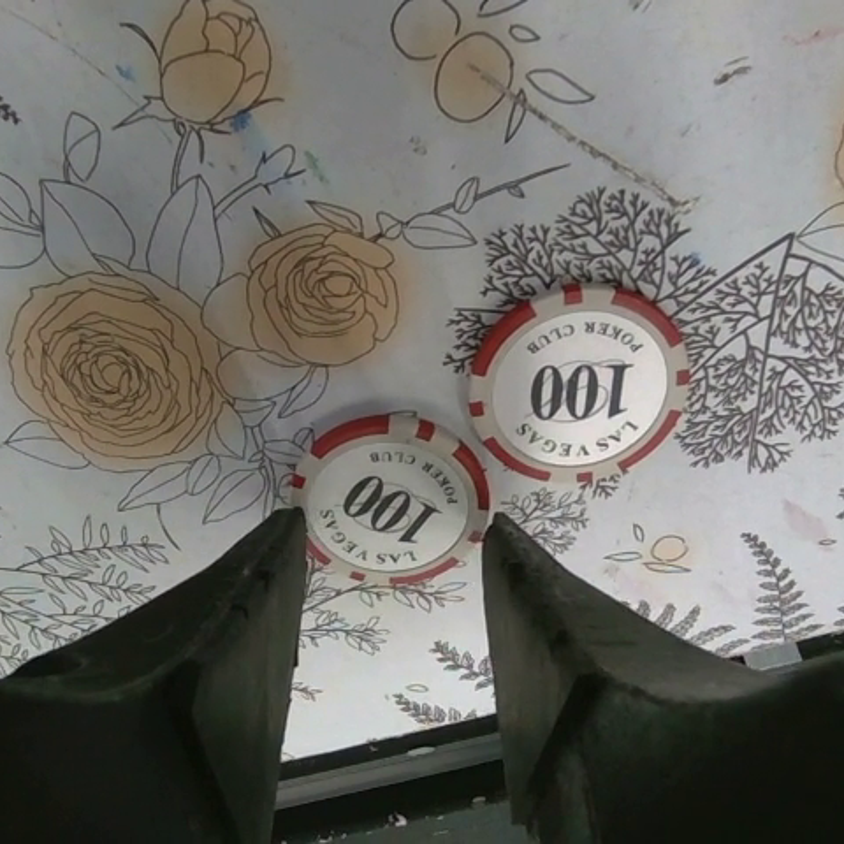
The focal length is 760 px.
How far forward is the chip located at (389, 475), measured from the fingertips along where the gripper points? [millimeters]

6 mm.

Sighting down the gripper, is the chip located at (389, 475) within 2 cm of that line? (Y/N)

Y.

